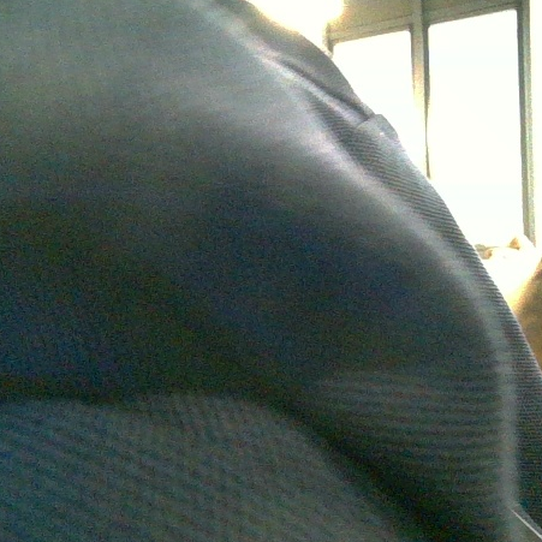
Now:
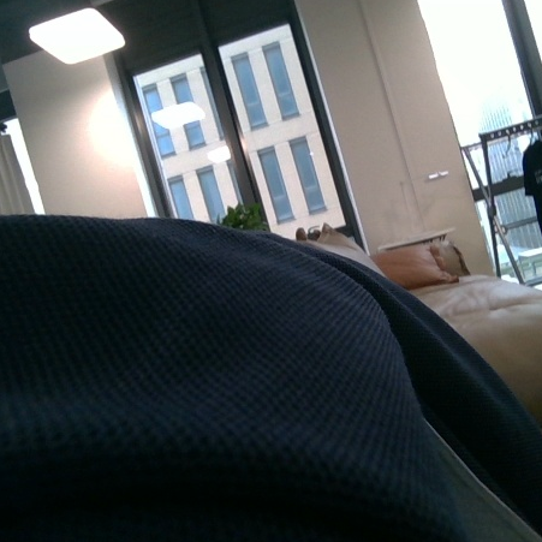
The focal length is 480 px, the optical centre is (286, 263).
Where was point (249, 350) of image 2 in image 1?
moved
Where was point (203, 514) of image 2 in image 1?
on the gripper
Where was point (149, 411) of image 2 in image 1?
on the gripper
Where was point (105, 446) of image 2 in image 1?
on the gripper
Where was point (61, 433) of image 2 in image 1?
on the gripper
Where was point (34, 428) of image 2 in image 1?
on the gripper
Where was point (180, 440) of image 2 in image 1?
on the gripper
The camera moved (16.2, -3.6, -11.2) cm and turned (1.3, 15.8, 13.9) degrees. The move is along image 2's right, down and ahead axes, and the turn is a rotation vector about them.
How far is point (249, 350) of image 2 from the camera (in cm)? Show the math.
Same point in image 1: it moved, so can't triangulate
Estimated depth: about 6.0 cm
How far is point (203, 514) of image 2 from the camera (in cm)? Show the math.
Same point in image 1: it moves with the camera, so can't triangulate
Estimated depth: about 5.4 cm
